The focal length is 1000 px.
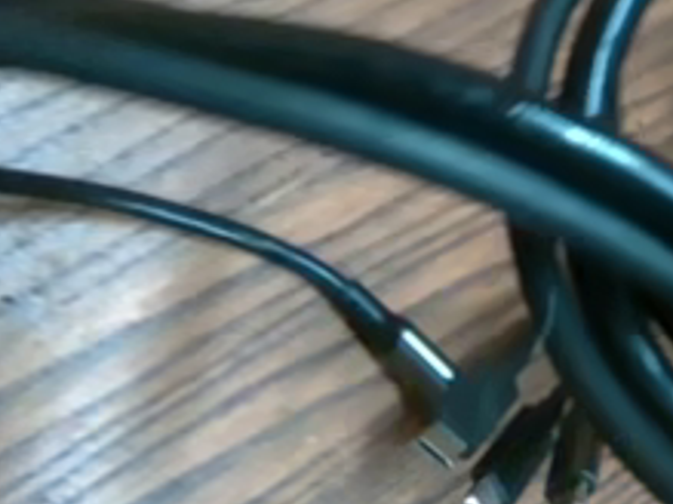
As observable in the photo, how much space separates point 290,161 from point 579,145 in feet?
0.505

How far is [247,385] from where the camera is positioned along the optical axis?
0.691 feet

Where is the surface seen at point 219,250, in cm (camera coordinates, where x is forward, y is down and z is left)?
(21.2, -0.1, 2.3)

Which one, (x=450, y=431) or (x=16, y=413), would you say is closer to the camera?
(x=16, y=413)

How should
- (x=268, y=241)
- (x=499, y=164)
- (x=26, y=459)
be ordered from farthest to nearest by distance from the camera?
(x=268, y=241) > (x=26, y=459) > (x=499, y=164)

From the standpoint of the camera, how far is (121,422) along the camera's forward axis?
20.1 centimetres

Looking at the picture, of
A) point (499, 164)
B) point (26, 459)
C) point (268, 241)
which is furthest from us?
point (268, 241)

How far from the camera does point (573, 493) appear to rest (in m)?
0.226

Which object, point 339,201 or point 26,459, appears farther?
point 339,201

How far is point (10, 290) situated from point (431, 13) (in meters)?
0.113

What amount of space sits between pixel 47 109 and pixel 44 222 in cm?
2.2

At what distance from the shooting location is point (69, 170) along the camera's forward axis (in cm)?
20.4

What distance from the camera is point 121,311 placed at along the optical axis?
20.4 centimetres

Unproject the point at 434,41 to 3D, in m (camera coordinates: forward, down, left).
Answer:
(0.238, -0.051, -0.024)

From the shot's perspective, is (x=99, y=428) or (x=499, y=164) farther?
(x=99, y=428)

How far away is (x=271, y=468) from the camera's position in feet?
0.689

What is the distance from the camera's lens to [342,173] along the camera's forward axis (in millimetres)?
225

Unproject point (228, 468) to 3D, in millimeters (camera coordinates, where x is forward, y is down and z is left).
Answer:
(207, 43, 20)

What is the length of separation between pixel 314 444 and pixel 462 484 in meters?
0.036

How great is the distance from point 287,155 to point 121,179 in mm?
35

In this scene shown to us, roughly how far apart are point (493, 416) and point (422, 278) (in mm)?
35

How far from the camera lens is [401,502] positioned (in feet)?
0.718

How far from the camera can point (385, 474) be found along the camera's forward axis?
219 millimetres
